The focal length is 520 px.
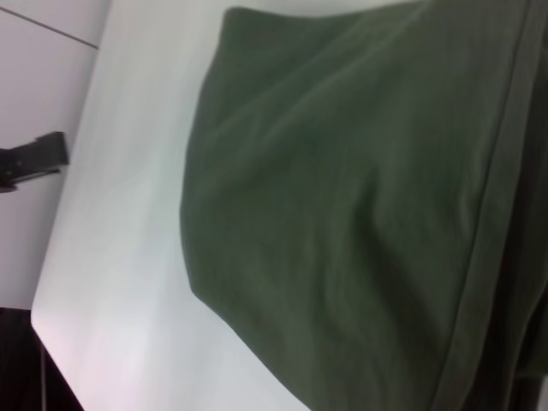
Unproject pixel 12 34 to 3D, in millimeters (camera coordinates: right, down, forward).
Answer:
(-355, -230, 697)

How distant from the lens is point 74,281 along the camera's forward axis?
634 mm

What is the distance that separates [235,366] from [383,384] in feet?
0.557

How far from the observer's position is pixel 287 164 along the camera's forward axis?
31.7cm

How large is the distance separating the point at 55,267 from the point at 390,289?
596 mm

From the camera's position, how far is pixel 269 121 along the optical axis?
34.6 cm

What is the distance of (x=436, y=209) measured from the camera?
0.718 ft

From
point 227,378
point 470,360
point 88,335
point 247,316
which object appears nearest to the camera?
point 470,360

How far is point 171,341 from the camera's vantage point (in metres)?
0.433

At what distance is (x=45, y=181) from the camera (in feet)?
2.499

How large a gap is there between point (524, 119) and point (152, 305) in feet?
1.178

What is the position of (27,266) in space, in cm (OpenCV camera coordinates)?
(-36.8, 8.7, 76.8)

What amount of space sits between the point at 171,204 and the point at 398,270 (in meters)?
0.307

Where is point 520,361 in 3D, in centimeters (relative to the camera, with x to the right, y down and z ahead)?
(9.4, 6.0, 20.4)

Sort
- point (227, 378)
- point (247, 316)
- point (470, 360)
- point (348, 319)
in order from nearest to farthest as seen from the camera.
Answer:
point (470, 360) < point (348, 319) < point (247, 316) < point (227, 378)

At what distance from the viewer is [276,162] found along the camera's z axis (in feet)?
1.065

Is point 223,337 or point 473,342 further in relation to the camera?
point 223,337

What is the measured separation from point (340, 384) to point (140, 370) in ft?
0.951

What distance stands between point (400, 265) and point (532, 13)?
4.57 inches

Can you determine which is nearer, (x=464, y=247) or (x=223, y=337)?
(x=464, y=247)

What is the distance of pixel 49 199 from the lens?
30.13 inches

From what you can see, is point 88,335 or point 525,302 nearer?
point 525,302

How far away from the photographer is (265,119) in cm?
35.0
